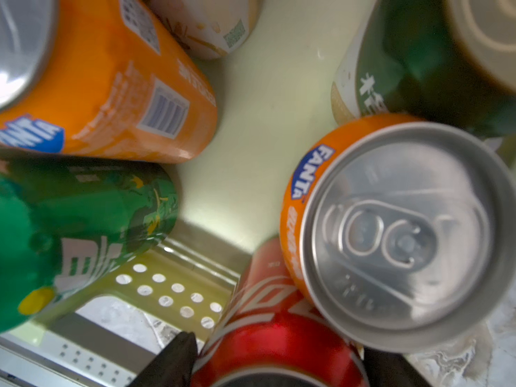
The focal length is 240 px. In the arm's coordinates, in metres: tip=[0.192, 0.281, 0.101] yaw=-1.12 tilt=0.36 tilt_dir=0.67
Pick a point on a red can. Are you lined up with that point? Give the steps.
Red can: pixel (268, 328)
Spot straight below the gripper: (281, 343)
Error right in the picture ≈ -0.003 m
Error up in the picture ≈ 0.016 m
Picture right, in the arm's axes = (cos(yaw), sin(yaw)) = (cos(-1.12), sin(-1.12)) = (0.436, -0.900)
Picture up, in the arm's axes = (-sin(yaw), cos(yaw)) = (0.900, 0.436)
Move = error right × picture right + error up × picture up = -0.003 × (0.436, -0.900) + 0.016 × (0.900, 0.436) = (0.013, 0.010) m
New position = tip + move = (0.192, 0.281) + (0.013, 0.010) = (0.205, 0.291) m
Distance to move = √(0.013² + 0.010²) = 0.016 m
Lined up (within 0.02 m)? 0.016 < 0.02, so yes
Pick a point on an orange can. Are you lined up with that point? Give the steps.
Orange can: pixel (406, 233)
Spot straight below the gripper: (281, 343)
Error right in the picture ≈ 0.034 m
Error up in the picture ≈ 0.048 m
Picture right, in the arm's axes = (cos(yaw), sin(yaw)) = (cos(-1.12), sin(-1.12)) = (0.436, -0.900)
Picture up, in the arm's axes = (-sin(yaw), cos(yaw)) = (0.900, 0.436)
Move = error right × picture right + error up × picture up = 0.034 × (0.436, -0.900) + 0.048 × (0.900, 0.436) = (0.058, -0.010) m
New position = tip + move = (0.192, 0.281) + (0.058, -0.010) = (0.250, 0.271) m
Distance to move = √(0.058² + (-0.010)²) = 0.059 m
Lined up (within 0.02 m)? 0.059 ≥ 0.02, so no
